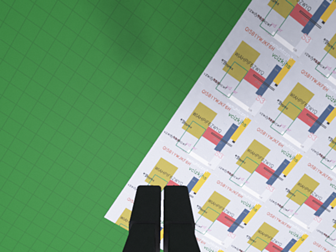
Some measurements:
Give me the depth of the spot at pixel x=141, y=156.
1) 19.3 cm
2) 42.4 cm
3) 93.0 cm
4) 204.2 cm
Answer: 1) 19.3 cm
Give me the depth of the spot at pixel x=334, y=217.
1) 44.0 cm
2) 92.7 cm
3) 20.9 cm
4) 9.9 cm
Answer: 3) 20.9 cm
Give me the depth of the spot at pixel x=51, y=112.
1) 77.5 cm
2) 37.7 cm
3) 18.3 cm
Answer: 3) 18.3 cm
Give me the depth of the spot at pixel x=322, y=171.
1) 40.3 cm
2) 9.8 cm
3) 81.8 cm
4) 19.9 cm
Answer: 4) 19.9 cm
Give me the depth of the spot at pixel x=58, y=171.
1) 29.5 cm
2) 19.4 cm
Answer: 2) 19.4 cm
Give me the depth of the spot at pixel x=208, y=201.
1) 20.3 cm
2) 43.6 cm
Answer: 1) 20.3 cm
